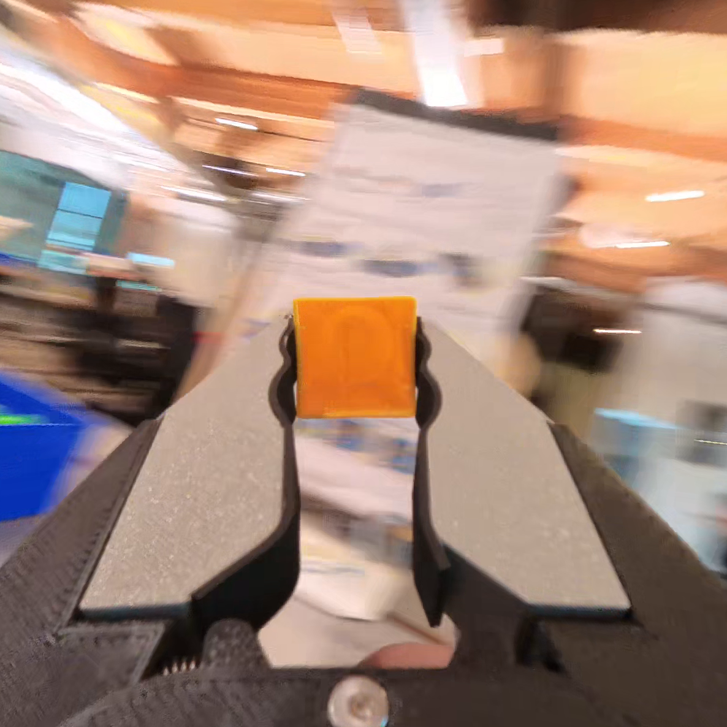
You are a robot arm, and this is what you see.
Q: is the camera less than 200 millimetres away from the spot at pixel (381, 141)
(Y/N)
A: N
Q: is the camera less than 200 millimetres away from the spot at pixel (558, 523)
(Y/N)
A: Y
Q: is the camera less than 110 millimetres away from the spot at pixel (471, 446)
(Y/N)
A: Y
Q: is the camera less than 100 millimetres away from the spot at pixel (499, 465)
(Y/N)
A: Y
Q: is the camera less than 5200 millimetres away from the spot at pixel (284, 16)
(Y/N)
A: Y
Q: is the camera less than 120 millimetres away from the spot at pixel (21, 597)
(Y/N)
A: Y
Q: please estimate depth for the spot at pixel (184, 539)
Use mm. Leave out the unit.
A: 70
Q: Quick check: how far is the spot at pixel (21, 597) from the spot at pixel (499, 465)? Use mm. Leave out the unit.
A: 71
